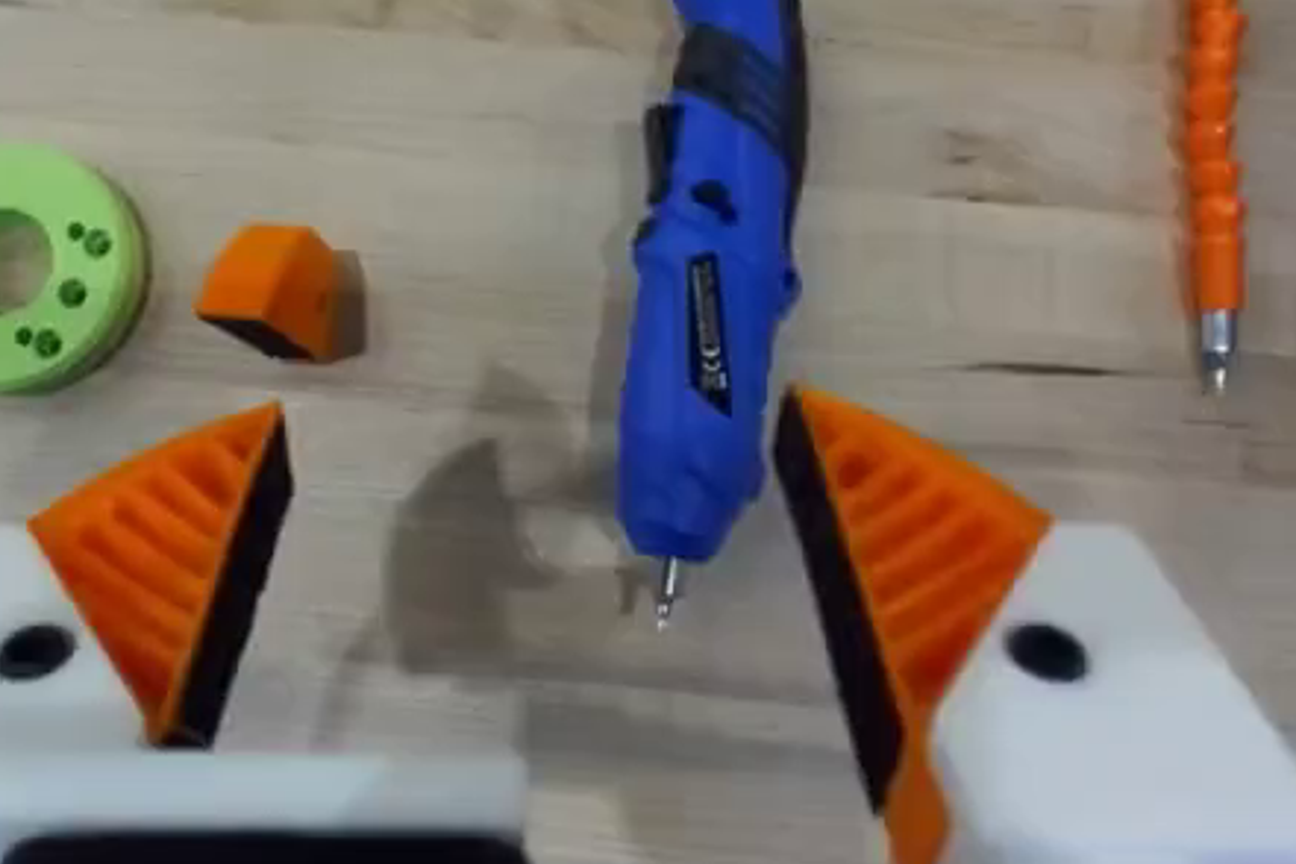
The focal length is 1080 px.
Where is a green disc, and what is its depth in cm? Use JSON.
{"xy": [4, 186], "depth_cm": 37.7}
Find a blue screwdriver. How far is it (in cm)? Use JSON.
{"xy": [727, 127], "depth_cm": 35.5}
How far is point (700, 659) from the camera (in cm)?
36.8
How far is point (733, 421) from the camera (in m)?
0.336
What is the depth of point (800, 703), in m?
0.365
